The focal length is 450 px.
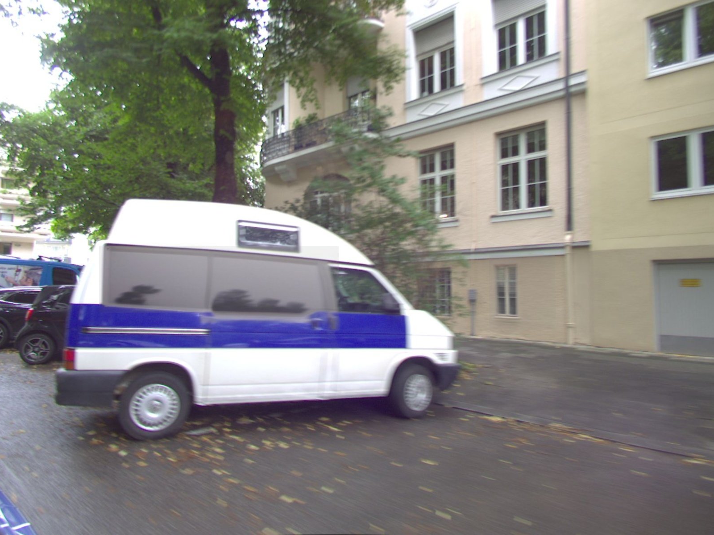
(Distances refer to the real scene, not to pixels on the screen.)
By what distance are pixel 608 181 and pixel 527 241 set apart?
236cm

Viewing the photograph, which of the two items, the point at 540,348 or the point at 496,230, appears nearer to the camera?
the point at 540,348

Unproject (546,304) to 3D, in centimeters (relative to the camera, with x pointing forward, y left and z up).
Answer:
(1183, -492, -94)

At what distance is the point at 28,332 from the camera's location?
27.3 ft

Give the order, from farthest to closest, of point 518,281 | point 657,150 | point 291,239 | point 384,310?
point 518,281
point 657,150
point 291,239
point 384,310

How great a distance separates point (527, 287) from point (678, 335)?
11.3 feet

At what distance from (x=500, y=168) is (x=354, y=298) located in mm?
9640

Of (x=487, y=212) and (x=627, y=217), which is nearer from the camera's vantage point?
(x=627, y=217)

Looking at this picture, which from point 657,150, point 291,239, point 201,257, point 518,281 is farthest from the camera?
point 518,281

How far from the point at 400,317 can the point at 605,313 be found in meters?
7.84

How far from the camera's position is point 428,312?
18.2 feet

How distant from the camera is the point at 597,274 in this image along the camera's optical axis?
11120 mm

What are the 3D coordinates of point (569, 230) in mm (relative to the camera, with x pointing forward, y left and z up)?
(11479, -5338, 911)

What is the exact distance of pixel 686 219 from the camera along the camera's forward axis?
33.1ft

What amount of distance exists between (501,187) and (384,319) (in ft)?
30.5

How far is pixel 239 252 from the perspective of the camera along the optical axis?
467 centimetres

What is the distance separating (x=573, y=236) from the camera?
1160cm

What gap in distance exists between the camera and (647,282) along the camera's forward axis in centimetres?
1047

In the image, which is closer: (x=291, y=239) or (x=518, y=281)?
(x=291, y=239)

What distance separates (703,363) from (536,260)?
13.6 feet

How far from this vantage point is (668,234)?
33.7ft

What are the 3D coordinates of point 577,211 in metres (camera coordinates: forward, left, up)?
(11.57, -5.58, 1.39)

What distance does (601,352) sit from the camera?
10.4 meters
